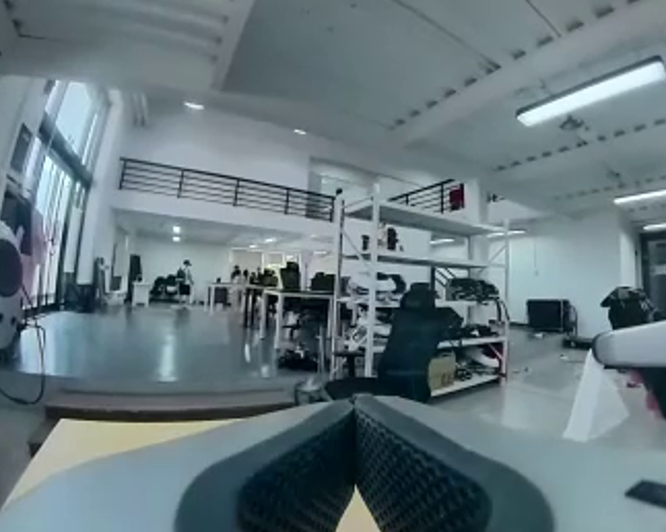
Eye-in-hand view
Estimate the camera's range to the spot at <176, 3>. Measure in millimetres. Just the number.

1504

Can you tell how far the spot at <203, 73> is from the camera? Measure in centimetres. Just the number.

212.2

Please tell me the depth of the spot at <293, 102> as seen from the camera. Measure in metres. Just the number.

2.571

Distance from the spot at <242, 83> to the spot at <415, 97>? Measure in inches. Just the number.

59.4

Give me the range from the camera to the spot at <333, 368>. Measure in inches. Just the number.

105.5

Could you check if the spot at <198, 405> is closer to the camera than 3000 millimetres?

yes

